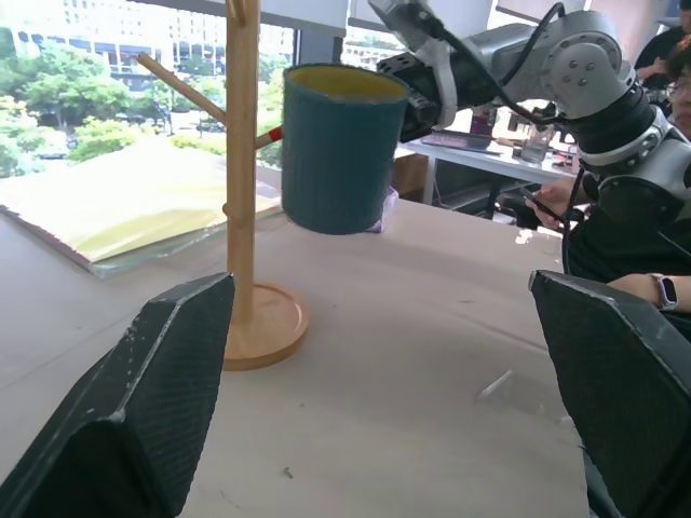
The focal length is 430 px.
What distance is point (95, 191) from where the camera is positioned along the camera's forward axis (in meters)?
0.59

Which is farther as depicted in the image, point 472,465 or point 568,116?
point 568,116

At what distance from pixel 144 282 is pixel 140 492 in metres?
0.41

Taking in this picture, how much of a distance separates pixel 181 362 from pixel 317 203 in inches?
9.27

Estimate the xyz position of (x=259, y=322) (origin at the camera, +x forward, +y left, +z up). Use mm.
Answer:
(376, 75, -54)

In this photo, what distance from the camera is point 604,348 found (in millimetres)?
73

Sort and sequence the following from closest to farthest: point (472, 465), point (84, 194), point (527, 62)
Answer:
1. point (472, 465)
2. point (527, 62)
3. point (84, 194)

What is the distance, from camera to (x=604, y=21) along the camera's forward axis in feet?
1.00

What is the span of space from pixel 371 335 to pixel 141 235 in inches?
11.60

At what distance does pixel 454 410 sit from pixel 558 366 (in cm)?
25.3

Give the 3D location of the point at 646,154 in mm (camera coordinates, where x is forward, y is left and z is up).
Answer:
(345, -245, 86)

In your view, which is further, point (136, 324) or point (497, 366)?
point (497, 366)

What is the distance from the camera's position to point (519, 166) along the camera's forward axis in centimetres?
117.2

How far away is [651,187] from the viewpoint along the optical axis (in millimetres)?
343

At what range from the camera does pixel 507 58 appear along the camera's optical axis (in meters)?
0.33

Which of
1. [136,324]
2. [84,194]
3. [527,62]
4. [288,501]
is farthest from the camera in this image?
[84,194]

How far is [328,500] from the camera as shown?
243mm

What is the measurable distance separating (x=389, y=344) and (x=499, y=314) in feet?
0.45

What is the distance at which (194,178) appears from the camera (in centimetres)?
65.9

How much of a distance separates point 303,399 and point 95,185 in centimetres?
48.3

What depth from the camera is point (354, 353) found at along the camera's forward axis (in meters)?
0.37

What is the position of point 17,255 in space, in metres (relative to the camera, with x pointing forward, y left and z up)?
(0.457, 0.353, 0.006)

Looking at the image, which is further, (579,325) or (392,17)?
(392,17)
